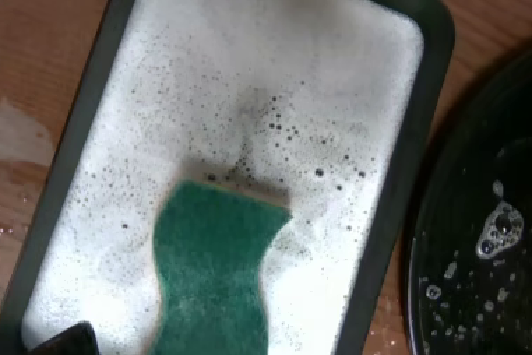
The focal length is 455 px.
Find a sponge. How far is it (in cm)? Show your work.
Location: (214, 287)
Opposite edges: (159, 287), (262, 305)
Size in pixels = √((262 - 159)² + (305 - 287)²) = 105 px
Physical size ≈ 5.8 cm
Depth = focal length × physical size / size in pixels = 455 × 5.8 / 105 = 25.1 cm
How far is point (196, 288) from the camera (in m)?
0.247
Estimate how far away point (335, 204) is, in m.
0.285
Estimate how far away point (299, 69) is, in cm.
28.1
